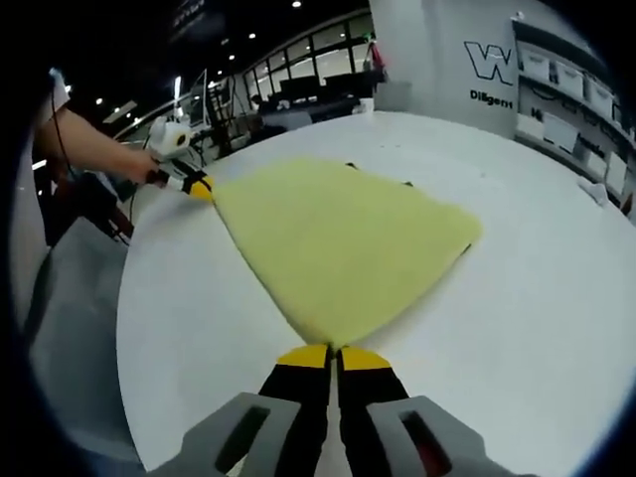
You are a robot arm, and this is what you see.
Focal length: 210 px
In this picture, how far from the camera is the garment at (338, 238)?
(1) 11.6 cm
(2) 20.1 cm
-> (2)
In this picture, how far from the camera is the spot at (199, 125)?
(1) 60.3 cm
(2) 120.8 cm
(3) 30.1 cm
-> (1)
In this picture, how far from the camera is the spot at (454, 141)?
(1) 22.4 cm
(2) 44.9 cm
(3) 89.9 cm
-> (2)
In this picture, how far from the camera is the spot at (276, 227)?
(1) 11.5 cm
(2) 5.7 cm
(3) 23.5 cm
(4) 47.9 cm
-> (3)
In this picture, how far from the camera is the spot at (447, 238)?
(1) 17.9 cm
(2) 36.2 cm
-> (1)
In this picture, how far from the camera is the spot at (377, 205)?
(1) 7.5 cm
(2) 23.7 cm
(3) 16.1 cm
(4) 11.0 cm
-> (2)
